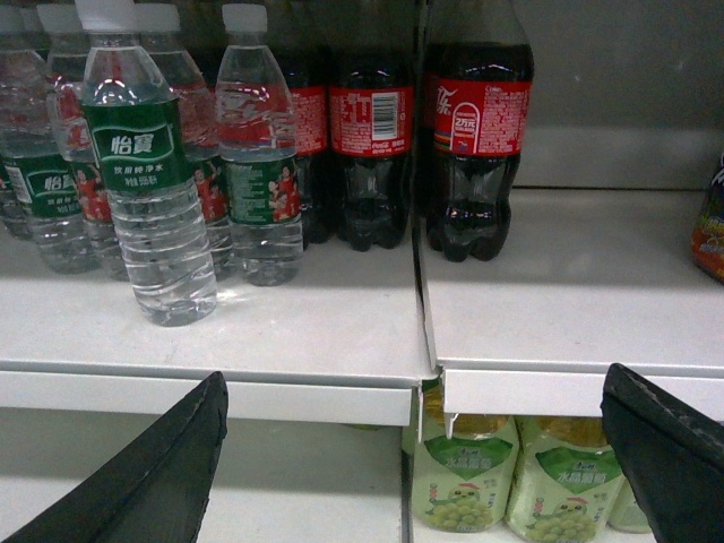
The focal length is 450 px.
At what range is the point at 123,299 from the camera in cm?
40.0

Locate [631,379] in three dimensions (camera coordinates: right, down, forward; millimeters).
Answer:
(53, 20, 91)

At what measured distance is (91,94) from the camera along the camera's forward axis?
0.278 m

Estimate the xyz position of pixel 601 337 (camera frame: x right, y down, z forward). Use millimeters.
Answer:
(175, 43, 340)

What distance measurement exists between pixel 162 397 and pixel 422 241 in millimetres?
292

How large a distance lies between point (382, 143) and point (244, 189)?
0.436ft

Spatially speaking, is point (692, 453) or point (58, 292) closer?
point (692, 453)

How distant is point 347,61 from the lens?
38.7 cm

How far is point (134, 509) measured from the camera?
2.60 inches

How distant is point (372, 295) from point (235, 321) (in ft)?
0.395

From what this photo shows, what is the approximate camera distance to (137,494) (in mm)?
67

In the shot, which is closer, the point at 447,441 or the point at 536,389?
the point at 536,389

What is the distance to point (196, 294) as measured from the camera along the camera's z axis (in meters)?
0.357

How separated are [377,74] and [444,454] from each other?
1.128 ft

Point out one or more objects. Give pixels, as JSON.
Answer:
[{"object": "forward water bottle", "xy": [154, 192]}]

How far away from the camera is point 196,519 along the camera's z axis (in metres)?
0.086

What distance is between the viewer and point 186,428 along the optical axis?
0.080 metres

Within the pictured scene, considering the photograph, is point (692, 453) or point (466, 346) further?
point (466, 346)
